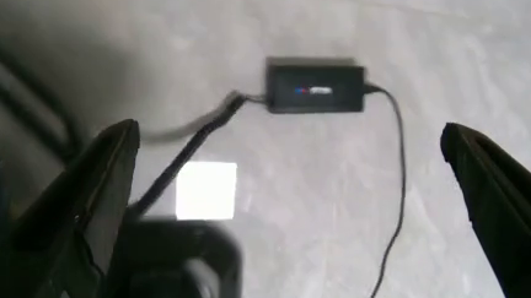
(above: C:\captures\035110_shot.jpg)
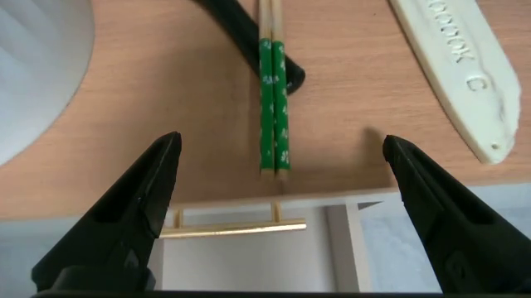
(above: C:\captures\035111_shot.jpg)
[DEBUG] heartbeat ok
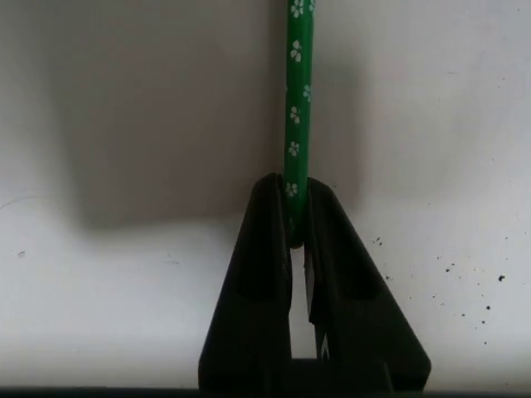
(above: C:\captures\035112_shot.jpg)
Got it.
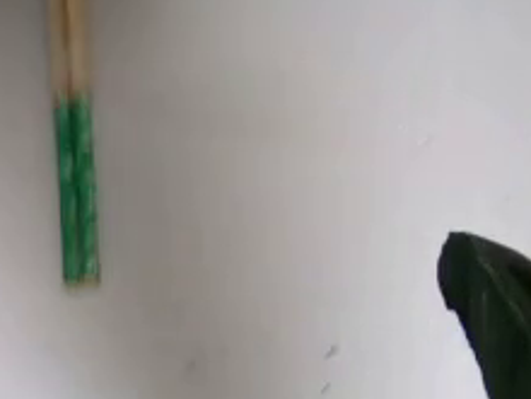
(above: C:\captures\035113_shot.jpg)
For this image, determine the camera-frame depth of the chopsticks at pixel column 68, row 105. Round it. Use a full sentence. The z-distance from the camera to the chopsticks at pixel column 68, row 105 is 12 inches.
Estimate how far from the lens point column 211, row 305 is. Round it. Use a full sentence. Looking through the camera, point column 211, row 305 is about 12 inches away.
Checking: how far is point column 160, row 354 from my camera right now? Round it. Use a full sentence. The distance between the lens and point column 160, row 354 is 12 inches.
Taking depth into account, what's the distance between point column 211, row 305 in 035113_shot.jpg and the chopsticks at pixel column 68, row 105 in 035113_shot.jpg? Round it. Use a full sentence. The direct distance between point column 211, row 305 in 035113_shot.jpg and the chopsticks at pixel column 68, row 105 in 035113_shot.jpg works out to 4 inches.
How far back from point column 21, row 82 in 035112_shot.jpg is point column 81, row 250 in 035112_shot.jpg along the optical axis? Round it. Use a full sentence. Relative to point column 21, row 82 in 035112_shot.jpg, point column 81, row 250 in 035112_shot.jpg is further back by 1 inch.
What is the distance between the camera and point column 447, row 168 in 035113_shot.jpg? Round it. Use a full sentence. The range from the camera to point column 447, row 168 in 035113_shot.jpg is 13 inches.
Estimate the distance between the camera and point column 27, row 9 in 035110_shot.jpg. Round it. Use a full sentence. The photo places point column 27, row 9 in 035110_shot.jpg at a depth of 26 inches.
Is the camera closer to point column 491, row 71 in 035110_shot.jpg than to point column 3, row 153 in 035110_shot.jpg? No
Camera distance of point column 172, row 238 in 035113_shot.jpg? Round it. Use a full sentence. The estimated depth of point column 172, row 238 in 035113_shot.jpg from the camera is 12 inches.
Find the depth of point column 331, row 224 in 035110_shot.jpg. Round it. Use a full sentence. The estimated depth of point column 331, row 224 in 035110_shot.jpg from the camera is 36 inches.
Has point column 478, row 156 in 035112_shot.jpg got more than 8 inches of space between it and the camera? No
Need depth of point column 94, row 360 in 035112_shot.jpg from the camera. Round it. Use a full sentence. The camera depth at point column 94, row 360 in 035112_shot.jpg is 6 inches.
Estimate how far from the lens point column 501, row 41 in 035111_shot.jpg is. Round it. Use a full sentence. From the lens, point column 501, row 41 in 035111_shot.jpg is about 7 inches away.
